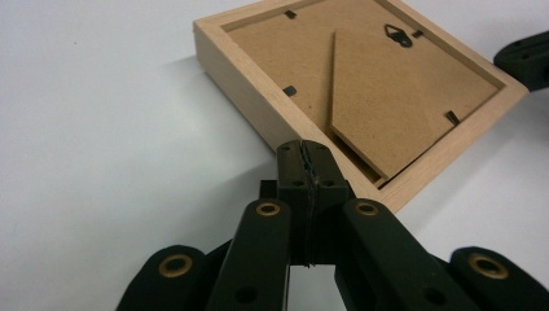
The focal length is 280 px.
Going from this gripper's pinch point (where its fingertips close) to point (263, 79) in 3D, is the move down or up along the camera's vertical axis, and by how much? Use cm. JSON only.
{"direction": "up", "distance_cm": 3.9}

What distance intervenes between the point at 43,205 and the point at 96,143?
3.2 cm

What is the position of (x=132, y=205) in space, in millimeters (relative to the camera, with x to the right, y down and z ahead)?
(-58, 20, 113)

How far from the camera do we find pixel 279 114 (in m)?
0.106

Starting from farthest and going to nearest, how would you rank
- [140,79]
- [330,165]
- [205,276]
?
[140,79], [330,165], [205,276]

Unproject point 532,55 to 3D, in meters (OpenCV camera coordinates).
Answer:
(0.129, -0.050, 0.140)

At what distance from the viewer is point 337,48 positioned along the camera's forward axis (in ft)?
0.467

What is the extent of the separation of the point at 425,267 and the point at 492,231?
10.8 cm

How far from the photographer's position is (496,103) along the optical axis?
5.51 inches

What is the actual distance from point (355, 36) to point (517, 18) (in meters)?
0.198

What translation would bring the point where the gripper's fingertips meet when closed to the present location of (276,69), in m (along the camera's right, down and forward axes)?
(-0.009, -0.047, 0.015)

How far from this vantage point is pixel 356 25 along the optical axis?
0.533ft

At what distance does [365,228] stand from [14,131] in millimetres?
151

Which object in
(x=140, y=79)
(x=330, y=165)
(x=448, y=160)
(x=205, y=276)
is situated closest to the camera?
(x=205, y=276)

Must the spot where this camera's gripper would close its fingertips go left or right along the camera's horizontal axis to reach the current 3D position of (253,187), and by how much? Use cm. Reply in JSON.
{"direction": "left", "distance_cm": 1.9}

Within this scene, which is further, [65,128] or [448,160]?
[65,128]

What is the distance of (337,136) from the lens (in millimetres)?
110

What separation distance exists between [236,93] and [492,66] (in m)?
0.140

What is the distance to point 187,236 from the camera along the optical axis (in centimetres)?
11.0

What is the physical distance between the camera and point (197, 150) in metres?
0.131

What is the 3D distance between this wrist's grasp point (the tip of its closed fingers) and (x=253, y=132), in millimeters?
39

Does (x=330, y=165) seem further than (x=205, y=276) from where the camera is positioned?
Yes

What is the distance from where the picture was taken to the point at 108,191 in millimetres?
115

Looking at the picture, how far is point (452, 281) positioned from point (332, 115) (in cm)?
7.2

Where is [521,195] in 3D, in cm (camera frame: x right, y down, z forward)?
(12.7, 2.0, 14.3)

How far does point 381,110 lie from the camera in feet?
0.380
